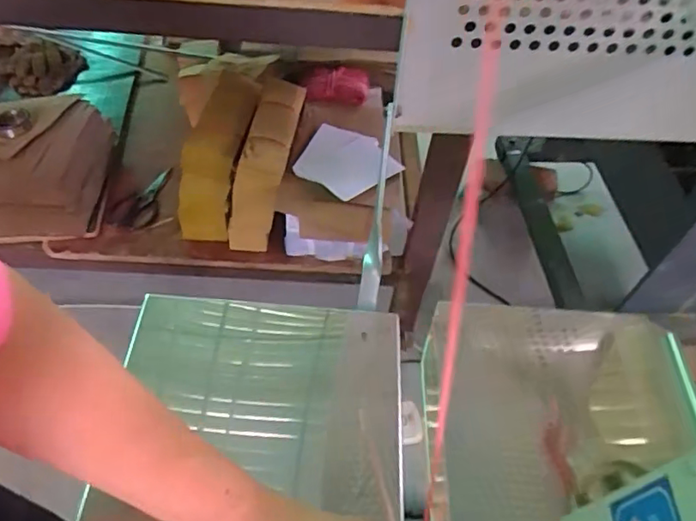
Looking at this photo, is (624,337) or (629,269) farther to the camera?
(629,269)

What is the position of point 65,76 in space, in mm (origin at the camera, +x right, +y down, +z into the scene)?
(-698, -455, 1352)

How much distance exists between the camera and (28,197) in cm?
103.3

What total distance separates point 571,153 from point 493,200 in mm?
265

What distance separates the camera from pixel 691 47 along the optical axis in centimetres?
58.1

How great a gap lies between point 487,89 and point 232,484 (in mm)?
476

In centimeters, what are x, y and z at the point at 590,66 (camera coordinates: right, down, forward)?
(25.3, -20.3, 59.4)

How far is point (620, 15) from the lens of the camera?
55.6 centimetres

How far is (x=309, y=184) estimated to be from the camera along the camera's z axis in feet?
3.145

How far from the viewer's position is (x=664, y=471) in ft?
1.841

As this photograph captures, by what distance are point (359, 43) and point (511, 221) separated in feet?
3.152

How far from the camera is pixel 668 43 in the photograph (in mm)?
577

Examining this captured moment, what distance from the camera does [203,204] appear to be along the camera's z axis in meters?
1.033

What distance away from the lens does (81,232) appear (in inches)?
41.48

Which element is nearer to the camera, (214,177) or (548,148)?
(214,177)

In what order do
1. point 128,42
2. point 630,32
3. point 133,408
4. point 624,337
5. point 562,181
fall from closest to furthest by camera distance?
1. point 133,408
2. point 630,32
3. point 624,337
4. point 128,42
5. point 562,181

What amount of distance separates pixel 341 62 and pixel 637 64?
0.668 metres

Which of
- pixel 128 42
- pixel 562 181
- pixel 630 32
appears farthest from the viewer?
pixel 562 181

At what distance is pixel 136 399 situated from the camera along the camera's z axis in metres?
0.319

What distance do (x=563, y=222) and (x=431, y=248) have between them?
82.4cm

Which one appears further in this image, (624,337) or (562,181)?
(562,181)

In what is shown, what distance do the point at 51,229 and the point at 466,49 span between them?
825 millimetres

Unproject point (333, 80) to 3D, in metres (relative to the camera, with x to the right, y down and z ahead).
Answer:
(-0.031, -0.371, 1.148)
